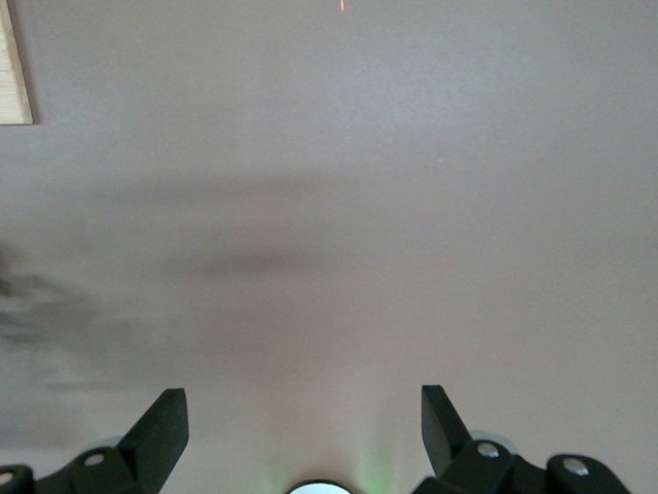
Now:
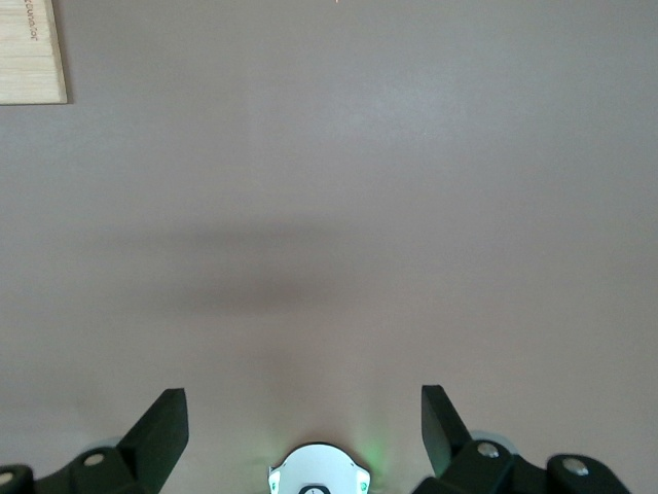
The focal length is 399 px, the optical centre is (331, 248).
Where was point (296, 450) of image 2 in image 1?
[297, 488]
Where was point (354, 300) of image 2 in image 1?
[358, 337]
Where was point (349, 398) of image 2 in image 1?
[351, 435]
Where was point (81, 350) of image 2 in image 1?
[63, 389]
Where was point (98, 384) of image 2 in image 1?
[83, 423]
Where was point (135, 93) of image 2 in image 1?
[110, 113]
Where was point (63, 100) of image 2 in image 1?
[27, 121]
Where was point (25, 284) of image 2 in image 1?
out of view
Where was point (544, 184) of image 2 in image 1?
[567, 216]
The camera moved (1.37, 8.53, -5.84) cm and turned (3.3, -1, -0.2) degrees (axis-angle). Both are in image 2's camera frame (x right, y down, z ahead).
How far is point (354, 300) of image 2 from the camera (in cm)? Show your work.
In image 1: (358, 337)
Lens distortion: small
Corrected for the turn = (358, 337) rotated by (-3.3, 1, 0.2) degrees = (365, 362)
Shift in y = 362 - 300 = 62 px
Pixels from centre = 362 - 248 = 114 px
Depth = (focal length * move down - pixels from centre * move ahead) / shift = (399 * 8.53 - 114 * (-5.84)) / 62 = (3403.47 - (-665.76)) / 62 = 4069.23 / 62 = 65.6 cm
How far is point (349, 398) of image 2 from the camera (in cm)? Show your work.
In image 1: (351, 435)
Lens distortion: small
Corrected for the turn = (351, 435) rotated by (-3.3, 1, 0.2) degrees = (358, 464)
Shift in y = 464 - 398 = 66 px
Pixels from centre = 464 - 248 = 216 px
Depth = (focal length * move down - pixels from centre * move ahead) / shift = (399 * 8.53 - 216 * (-5.84)) / 66 = (3403.47 - (-1261.44)) / 66 = 4664.91 / 66 = 70.7 cm
